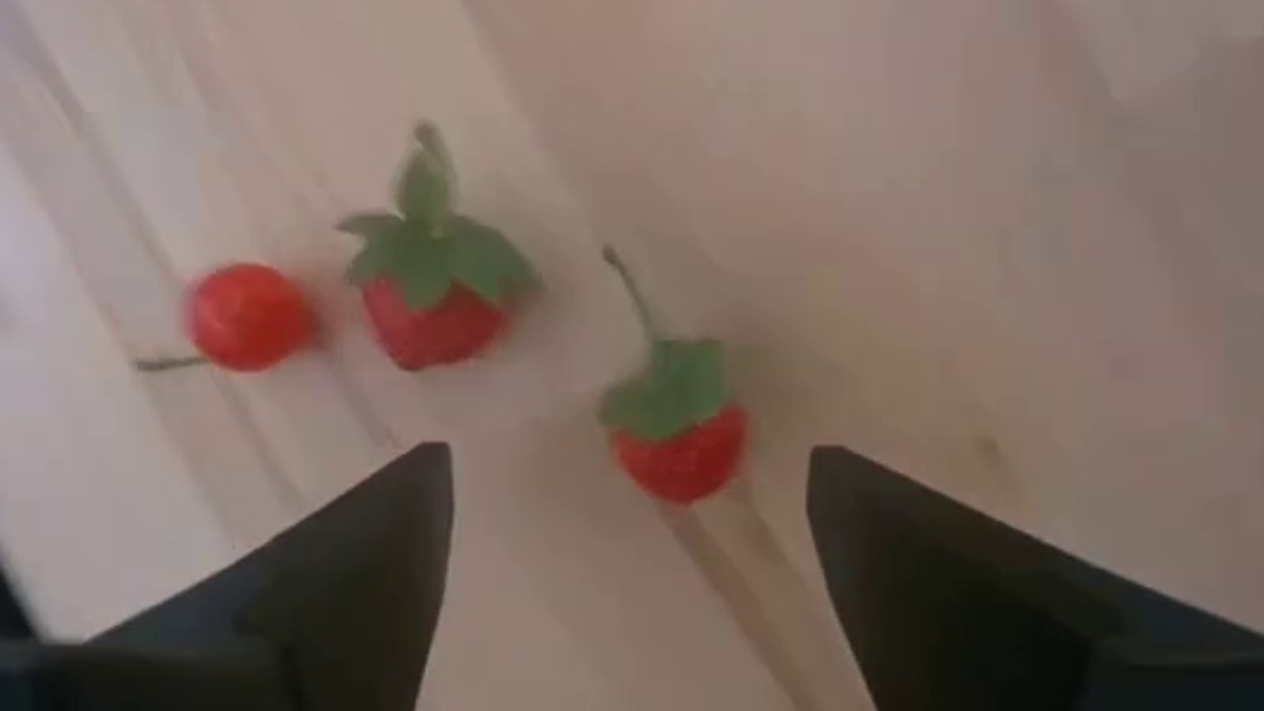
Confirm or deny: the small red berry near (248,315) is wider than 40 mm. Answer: No.
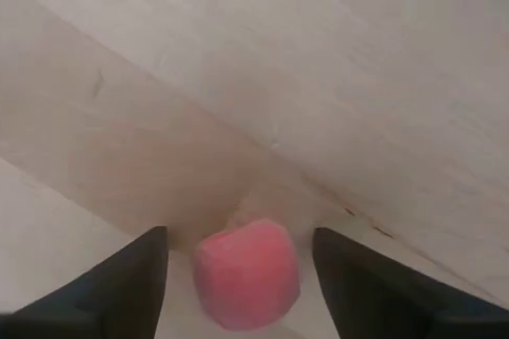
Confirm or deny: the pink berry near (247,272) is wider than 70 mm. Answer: No.
